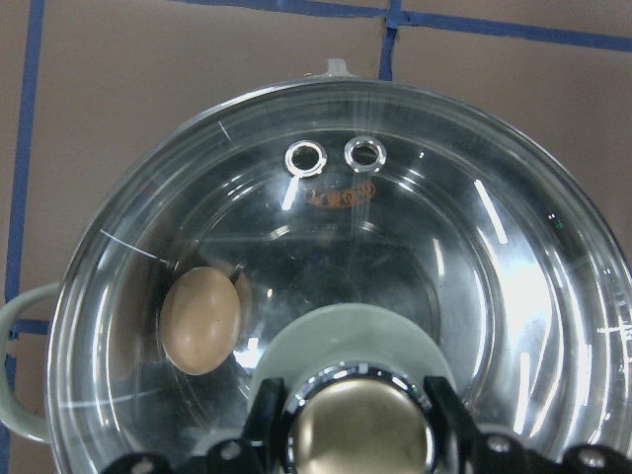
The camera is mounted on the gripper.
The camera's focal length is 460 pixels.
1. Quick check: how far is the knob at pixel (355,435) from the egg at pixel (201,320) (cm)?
13.9 centimeters
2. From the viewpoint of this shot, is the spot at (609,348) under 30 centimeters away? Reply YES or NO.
YES
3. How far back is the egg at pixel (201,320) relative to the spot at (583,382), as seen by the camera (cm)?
4.7 centimeters
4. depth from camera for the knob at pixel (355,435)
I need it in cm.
12.5 centimeters
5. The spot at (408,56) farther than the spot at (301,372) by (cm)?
16.8 centimeters
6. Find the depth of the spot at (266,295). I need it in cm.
27.5 centimeters
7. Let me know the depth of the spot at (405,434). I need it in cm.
12.5 centimeters
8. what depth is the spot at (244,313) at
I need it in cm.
26.9 centimeters
